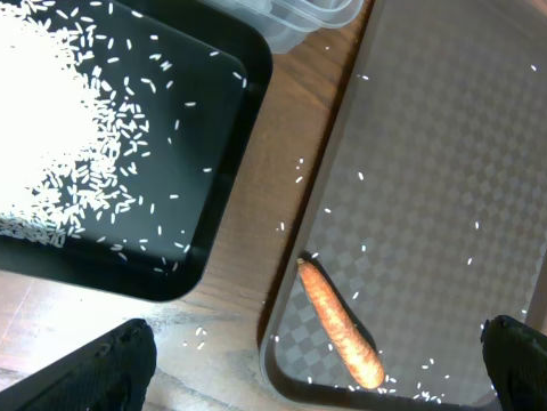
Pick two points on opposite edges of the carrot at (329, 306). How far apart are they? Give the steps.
Actual span ≈ 12.6 cm
Edge pixels: (301, 260), (377, 386)
Span in pixels = √((377 − 301)² + (386 − 260)²) = 147 px
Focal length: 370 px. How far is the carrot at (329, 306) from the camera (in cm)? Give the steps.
Depth = focal length × actual span ÷ span in pixels = 370 × 12.6 ÷ 147 = 31.7 cm
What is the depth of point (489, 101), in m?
0.359
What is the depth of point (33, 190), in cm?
23.4
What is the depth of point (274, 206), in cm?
29.4
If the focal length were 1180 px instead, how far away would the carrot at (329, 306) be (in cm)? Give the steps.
Depth = focal length × actual span ÷ span in pixels = 1180 × 12.6 ÷ 147 = 101.1 cm
